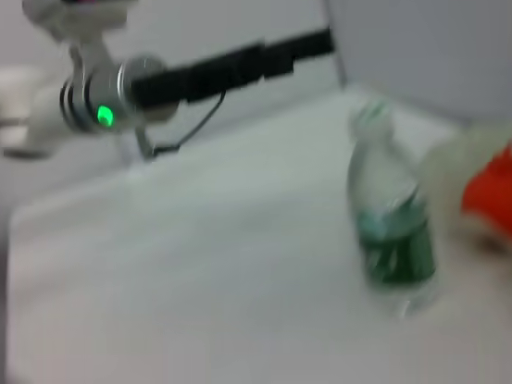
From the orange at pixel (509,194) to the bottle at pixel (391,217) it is 13.2cm.
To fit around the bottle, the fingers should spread 5.9cm.
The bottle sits 42.6cm from the camera.
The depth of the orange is 49.0cm.
